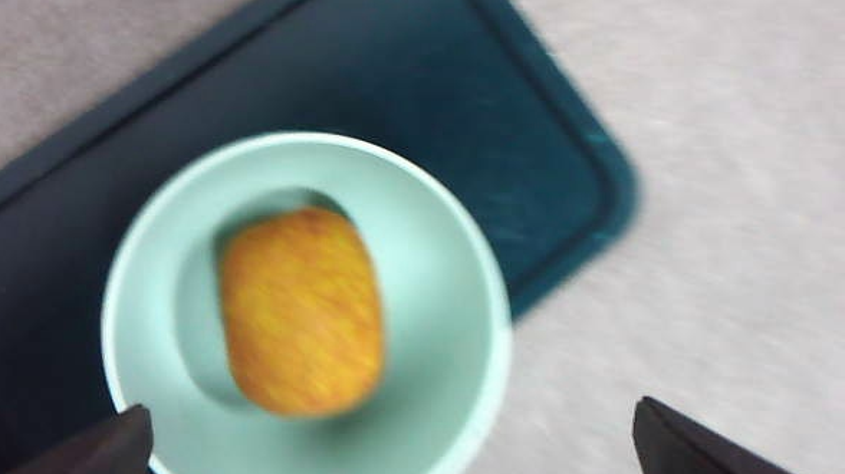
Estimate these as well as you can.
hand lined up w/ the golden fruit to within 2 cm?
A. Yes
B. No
B
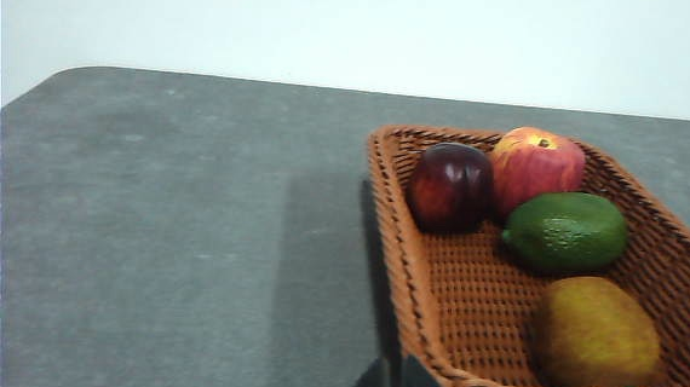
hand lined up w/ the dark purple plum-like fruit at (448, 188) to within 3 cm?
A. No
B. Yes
A
